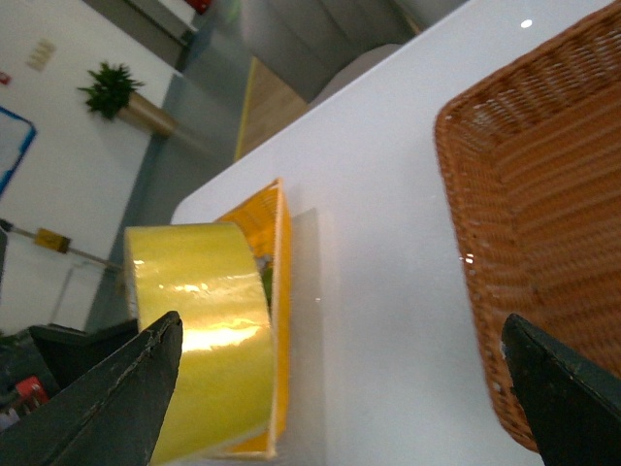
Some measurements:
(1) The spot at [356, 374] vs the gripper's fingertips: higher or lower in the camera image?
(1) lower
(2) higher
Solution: (1) lower
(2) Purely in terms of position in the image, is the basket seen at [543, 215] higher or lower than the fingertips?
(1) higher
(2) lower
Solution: (1) higher
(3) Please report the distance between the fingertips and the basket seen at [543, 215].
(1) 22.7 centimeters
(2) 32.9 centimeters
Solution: (2) 32.9 centimeters
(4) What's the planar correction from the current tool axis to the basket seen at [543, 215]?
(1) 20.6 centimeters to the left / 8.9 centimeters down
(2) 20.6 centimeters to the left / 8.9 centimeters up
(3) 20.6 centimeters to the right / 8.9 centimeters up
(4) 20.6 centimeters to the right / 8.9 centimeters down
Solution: (4) 20.6 centimeters to the right / 8.9 centimeters down
